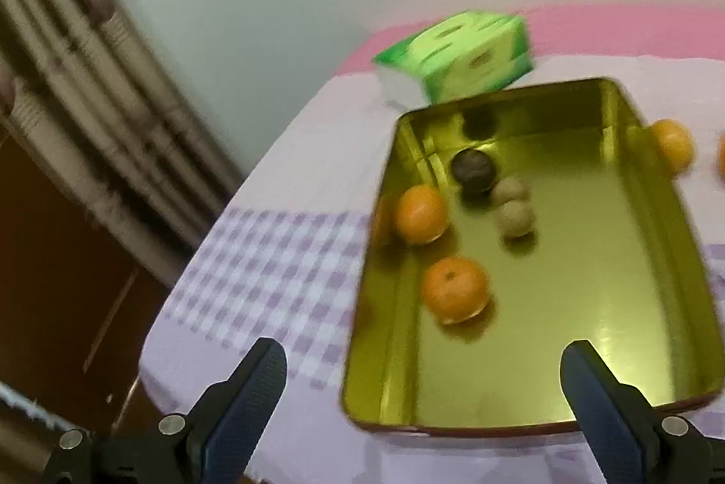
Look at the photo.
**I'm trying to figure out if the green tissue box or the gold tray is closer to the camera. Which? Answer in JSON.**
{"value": "gold tray"}

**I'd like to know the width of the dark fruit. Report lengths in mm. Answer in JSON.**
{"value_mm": 33}

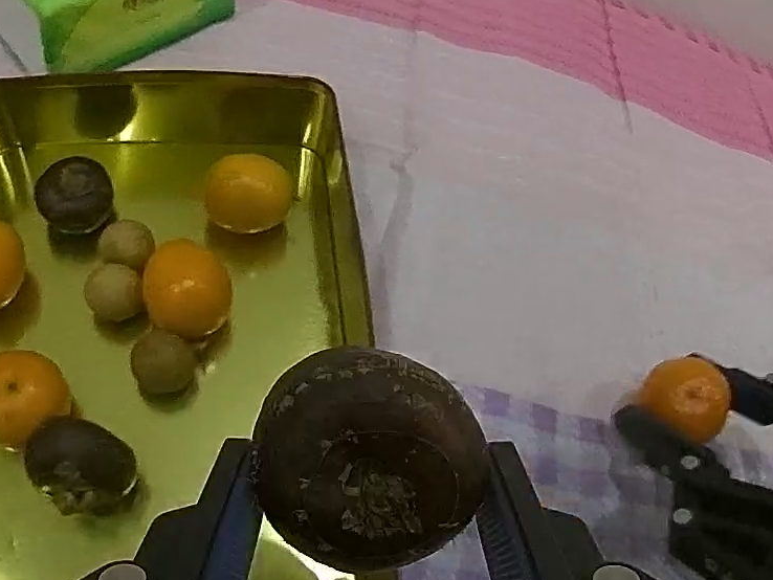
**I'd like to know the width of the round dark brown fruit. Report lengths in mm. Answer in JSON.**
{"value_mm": 41}

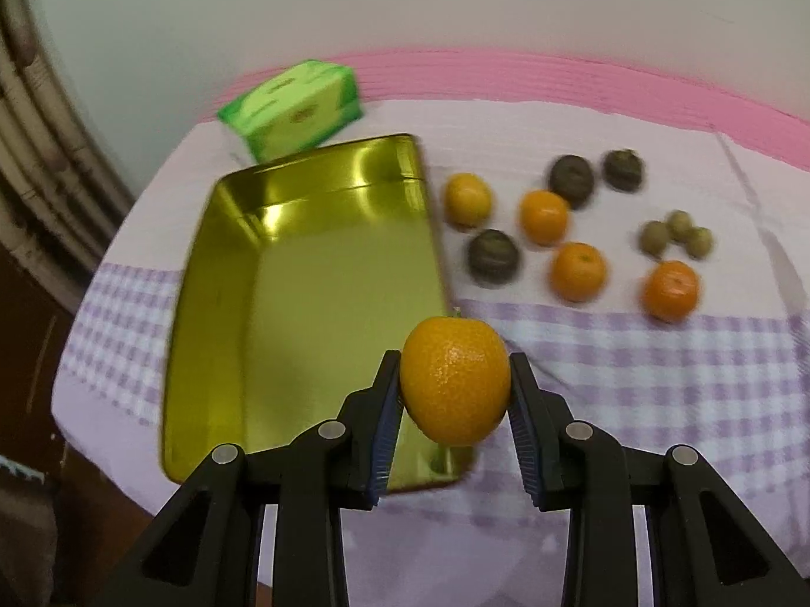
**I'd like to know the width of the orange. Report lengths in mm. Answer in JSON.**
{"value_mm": 33}

